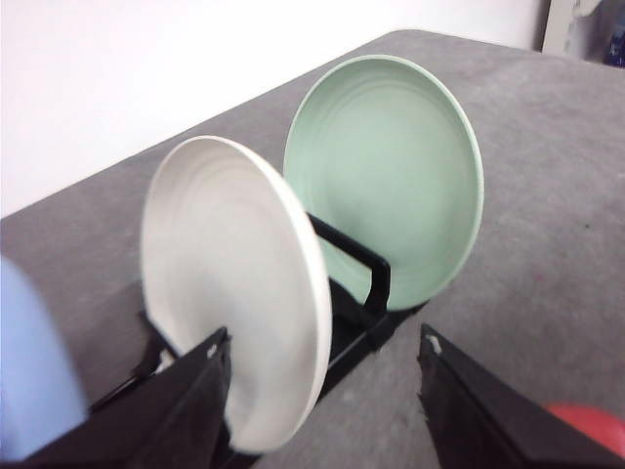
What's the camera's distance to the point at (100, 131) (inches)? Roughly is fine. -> Around 24 in
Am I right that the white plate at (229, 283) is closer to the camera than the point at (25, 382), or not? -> No
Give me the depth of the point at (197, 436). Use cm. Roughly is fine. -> Around 10 cm
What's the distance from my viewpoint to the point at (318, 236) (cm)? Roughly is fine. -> Around 40 cm
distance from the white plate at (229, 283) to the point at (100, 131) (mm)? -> Around 404 mm
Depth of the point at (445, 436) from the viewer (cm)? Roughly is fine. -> Around 10 cm
